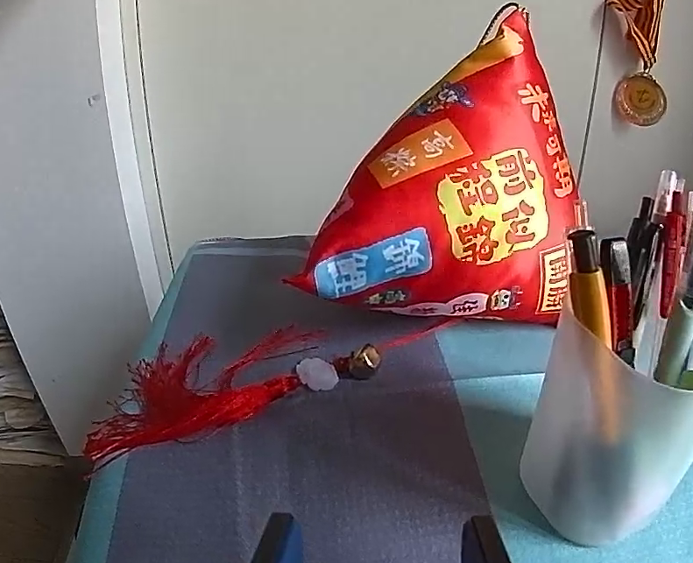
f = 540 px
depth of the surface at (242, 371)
11.5in
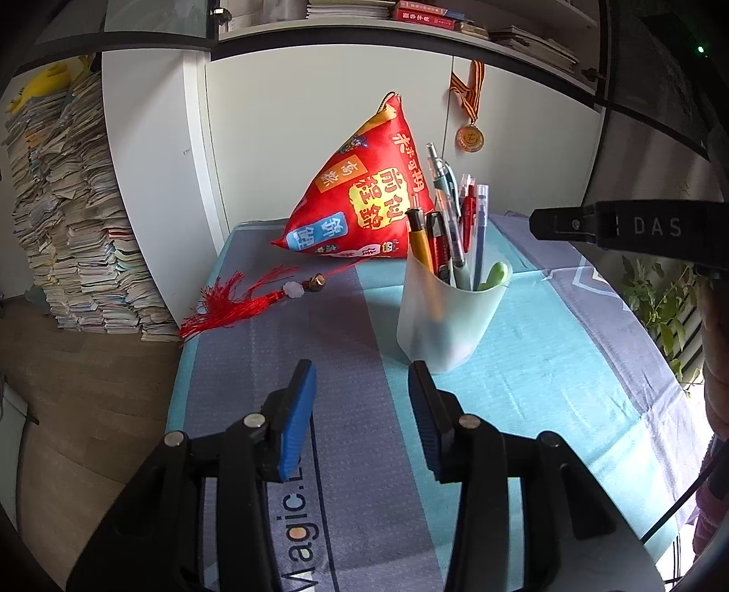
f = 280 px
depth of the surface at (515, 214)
20.6in
